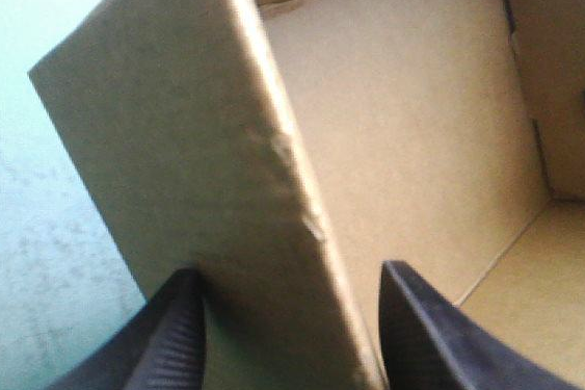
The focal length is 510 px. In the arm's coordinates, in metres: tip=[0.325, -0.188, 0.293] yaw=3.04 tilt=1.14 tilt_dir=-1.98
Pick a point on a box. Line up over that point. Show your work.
Box: pixel (222, 99)
Where the gripper would land: (235, 340)
Offset right in the image ~ -0.038 m
Offset up in the image ~ 0.015 m
Image right, in the arm's axes = (cos(yaw), sin(yaw)) = (cos(3.04), sin(3.04)) = (-0.995, 0.101)
Image up, in the arm's axes = (-sin(yaw), cos(yaw)) = (-0.101, -0.995)
Move = offset right * image right + offset up * image up = -0.038 * (-0.995, 0.101) + 0.015 * (-0.101, -0.995) = (0.036, -0.019) m
Goal = tip + move = (0.325, -0.188) + (0.036, -0.019) = (0.361, -0.207) m
Length of the move = sqrt(0.036**2 + (-0.019)**2) = 0.041 m
Lined up to begin with (within 0.02 m)? 0.041 >= 0.02, so no
